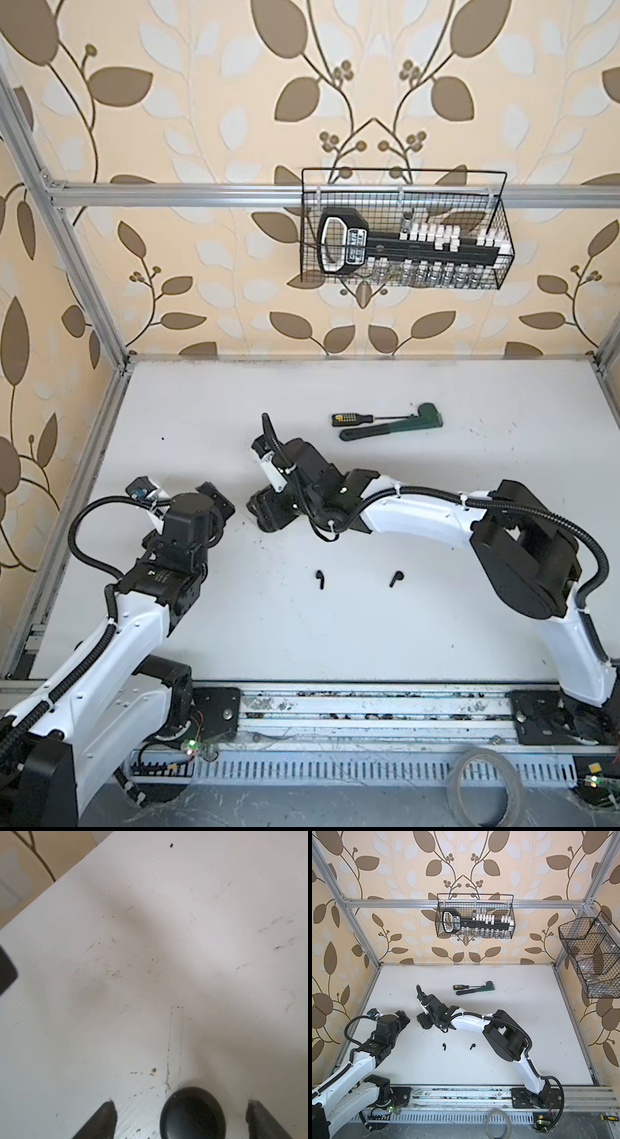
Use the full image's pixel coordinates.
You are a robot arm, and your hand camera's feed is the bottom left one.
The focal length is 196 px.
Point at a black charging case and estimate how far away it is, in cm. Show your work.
Location: (193, 1126)
Endpoints: (159, 1127), (225, 1127)
Size in the image = 225 - 159 = 66 px
True size ≈ 4.8 cm
Depth = focal length × true size / size in the image = 196 × 4.8 / 66 = 14.3 cm
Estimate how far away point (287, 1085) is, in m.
0.152
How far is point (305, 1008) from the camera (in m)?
0.168
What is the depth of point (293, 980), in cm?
17.8
